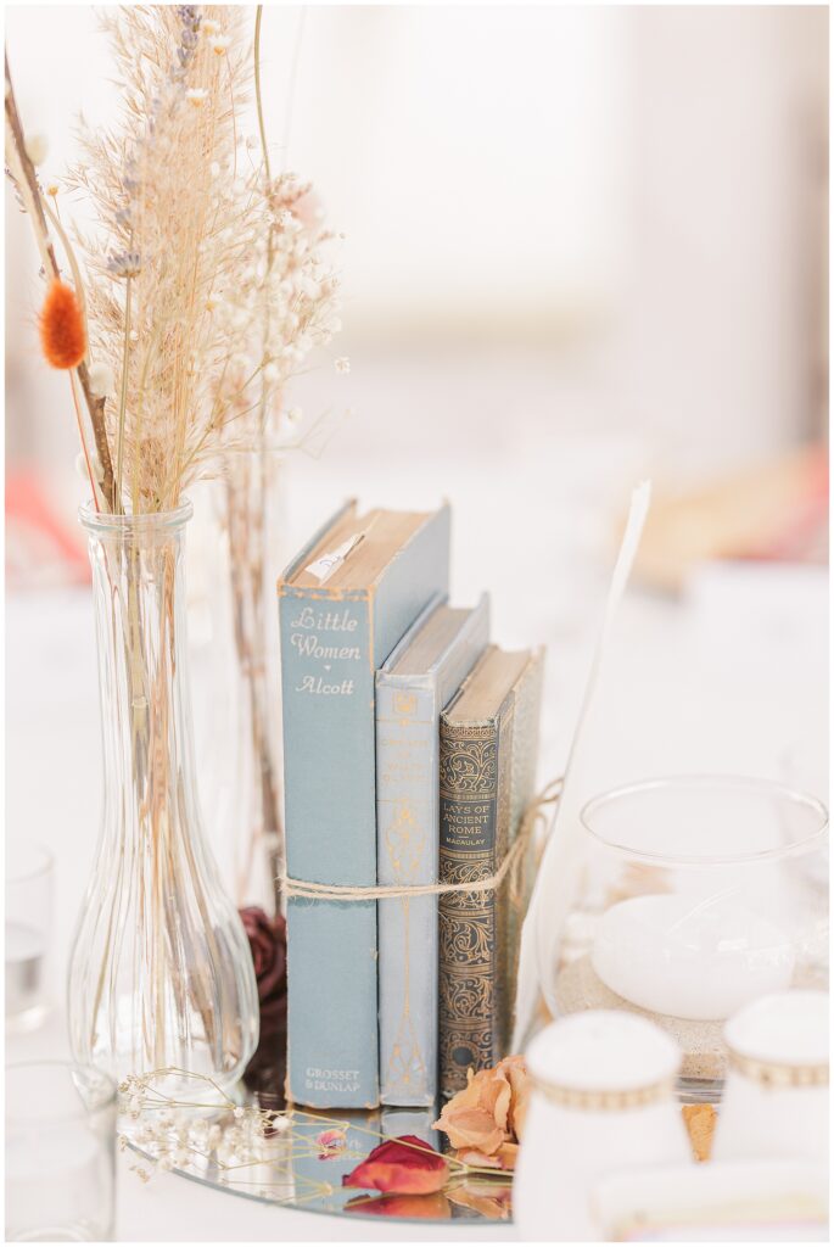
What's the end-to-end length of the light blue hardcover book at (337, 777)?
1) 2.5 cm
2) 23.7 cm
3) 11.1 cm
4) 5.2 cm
2
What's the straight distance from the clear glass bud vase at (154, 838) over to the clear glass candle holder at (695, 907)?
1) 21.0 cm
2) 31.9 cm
1
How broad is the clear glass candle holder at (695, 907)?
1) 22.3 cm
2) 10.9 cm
2
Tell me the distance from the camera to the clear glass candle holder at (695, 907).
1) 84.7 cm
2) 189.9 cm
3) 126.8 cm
1
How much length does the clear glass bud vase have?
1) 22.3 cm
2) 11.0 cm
1
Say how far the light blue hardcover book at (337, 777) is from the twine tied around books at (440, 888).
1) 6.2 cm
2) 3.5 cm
1
